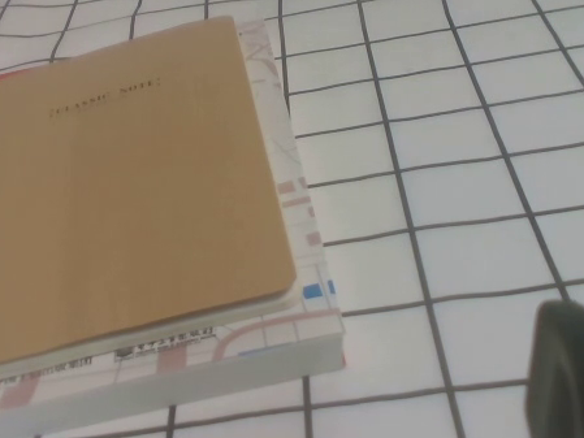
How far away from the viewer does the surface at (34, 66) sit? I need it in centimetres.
~46.1 cm
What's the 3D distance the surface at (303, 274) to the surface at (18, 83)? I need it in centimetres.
~22.1 cm
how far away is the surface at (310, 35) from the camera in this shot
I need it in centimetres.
~44.8 cm
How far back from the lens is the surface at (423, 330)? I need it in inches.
~11.0 in
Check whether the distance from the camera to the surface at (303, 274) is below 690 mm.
Yep
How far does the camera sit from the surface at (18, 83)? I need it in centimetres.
~41.9 cm
